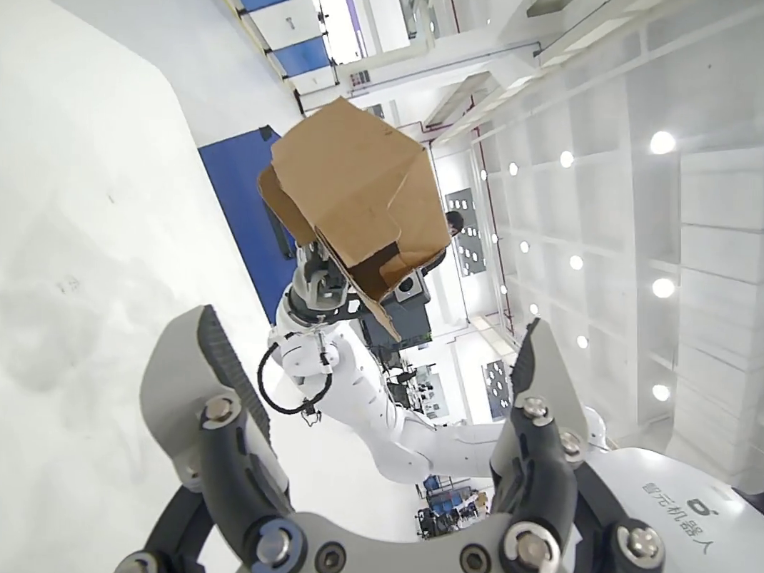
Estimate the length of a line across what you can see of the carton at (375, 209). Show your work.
True span ≈ 14.2 cm
Edge pixels: (292, 128), (429, 262)
Span in pixels = √((429 - 292)² + (262 - 128)²) = 192 px
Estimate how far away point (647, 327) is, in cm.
442.6
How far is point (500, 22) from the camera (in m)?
4.359
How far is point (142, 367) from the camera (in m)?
0.353
